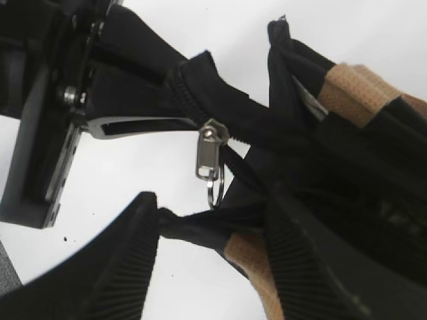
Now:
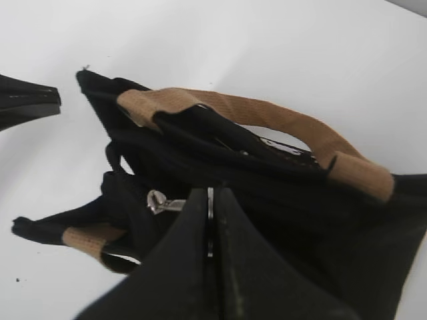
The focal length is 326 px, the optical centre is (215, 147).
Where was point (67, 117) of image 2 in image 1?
hidden
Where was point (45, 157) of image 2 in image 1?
hidden
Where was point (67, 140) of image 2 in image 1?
hidden
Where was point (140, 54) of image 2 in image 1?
[242, 11]
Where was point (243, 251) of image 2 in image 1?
on the gripper
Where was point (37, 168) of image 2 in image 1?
hidden
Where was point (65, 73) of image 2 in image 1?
[146, 16]
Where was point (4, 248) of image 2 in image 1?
hidden
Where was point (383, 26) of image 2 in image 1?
out of view
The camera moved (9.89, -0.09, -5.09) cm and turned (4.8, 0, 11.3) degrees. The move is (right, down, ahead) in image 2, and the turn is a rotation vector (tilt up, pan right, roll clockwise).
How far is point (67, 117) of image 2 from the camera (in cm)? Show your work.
In image 1: hidden, so can't triangulate
Estimated depth ≈ 43.4 cm
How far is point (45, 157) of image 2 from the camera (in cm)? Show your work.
In image 1: hidden, so can't triangulate
Estimated depth ≈ 43.2 cm
